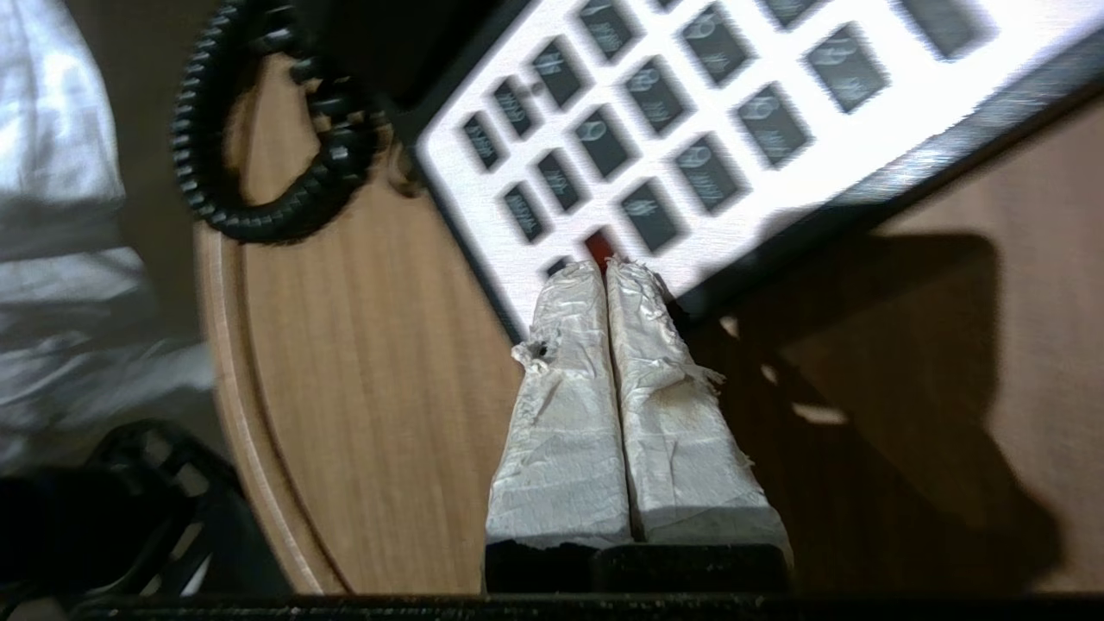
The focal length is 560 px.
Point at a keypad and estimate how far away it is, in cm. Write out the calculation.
Location: (841, 63)
Edges: (828, 39), (869, 97)
Apparent size = sqrt((869 - 828)^2 + (97 - 39)^2) = 71 px
True size: about 1.3 cm
Depth = focal length * true size / apparent size = 560 * 1.3 / 71 = 10.3 cm
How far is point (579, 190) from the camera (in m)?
0.13
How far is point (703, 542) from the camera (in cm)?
6.8
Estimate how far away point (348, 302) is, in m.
0.21
